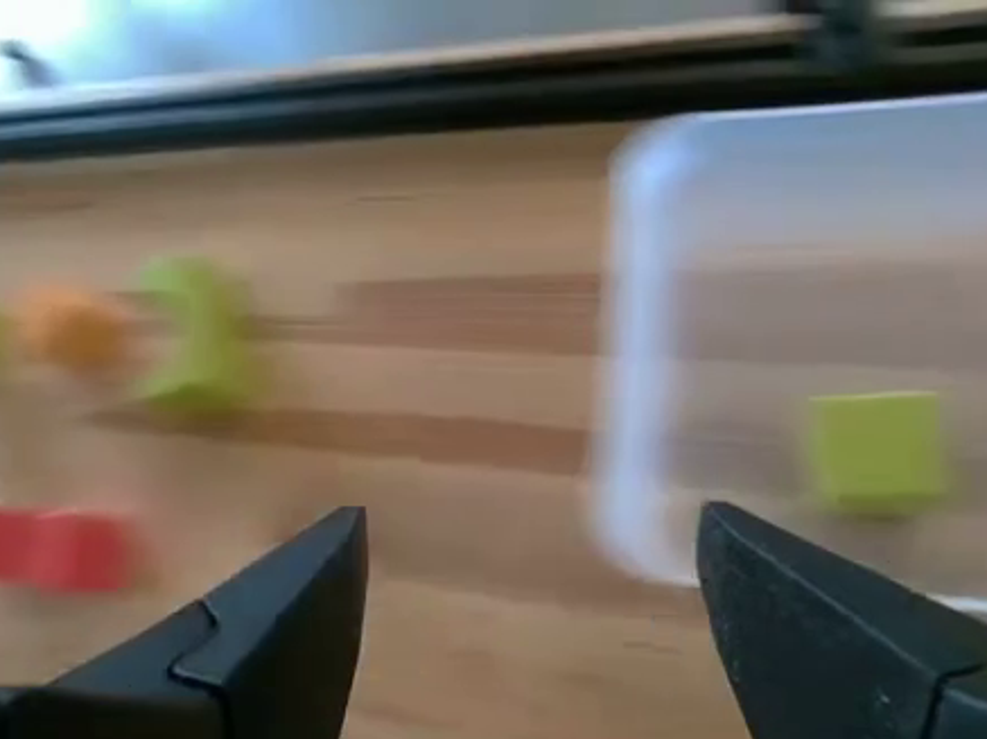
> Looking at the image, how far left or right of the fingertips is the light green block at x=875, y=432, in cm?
Right 10.2 cm
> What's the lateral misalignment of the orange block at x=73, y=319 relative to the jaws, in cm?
Left 18.3 cm
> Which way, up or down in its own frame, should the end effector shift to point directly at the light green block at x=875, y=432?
Down
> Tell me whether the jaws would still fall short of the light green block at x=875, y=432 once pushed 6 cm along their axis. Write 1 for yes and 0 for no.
1
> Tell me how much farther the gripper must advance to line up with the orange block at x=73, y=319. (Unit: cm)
21.3 cm
